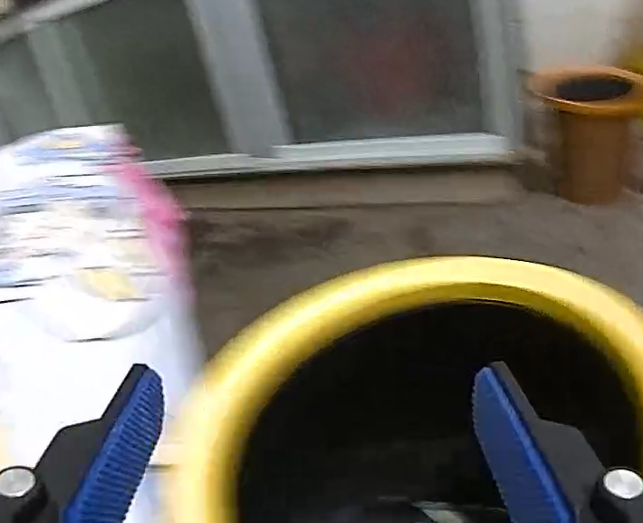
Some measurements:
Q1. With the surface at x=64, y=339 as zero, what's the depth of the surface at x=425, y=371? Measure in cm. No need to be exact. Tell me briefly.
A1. The gap is 6 centimetres.

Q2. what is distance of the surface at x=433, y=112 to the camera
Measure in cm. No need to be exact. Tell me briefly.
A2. It's roughly 123 centimetres from the lens.

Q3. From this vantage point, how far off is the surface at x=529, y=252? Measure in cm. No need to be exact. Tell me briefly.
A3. The camera is 111 centimetres from the surface at x=529, y=252.

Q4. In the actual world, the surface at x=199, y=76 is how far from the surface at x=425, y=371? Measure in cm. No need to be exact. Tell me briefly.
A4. Straight line: 116 centimetres.

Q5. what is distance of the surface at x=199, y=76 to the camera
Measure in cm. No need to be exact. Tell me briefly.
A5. About 133 centimetres from the camera.

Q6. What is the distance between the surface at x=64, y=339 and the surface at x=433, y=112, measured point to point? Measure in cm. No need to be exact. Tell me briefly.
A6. The distance is about 107 centimetres.

